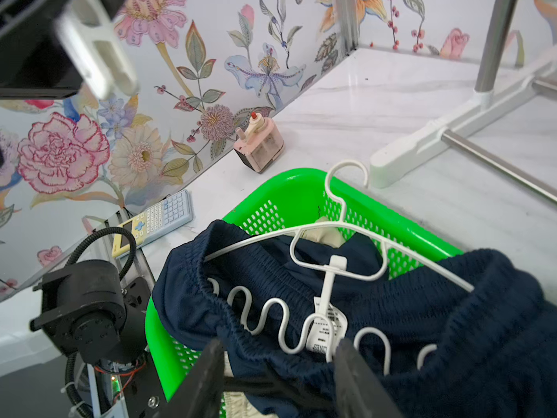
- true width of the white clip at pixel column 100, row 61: 0.022 m
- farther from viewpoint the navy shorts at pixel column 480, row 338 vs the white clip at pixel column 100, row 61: The navy shorts
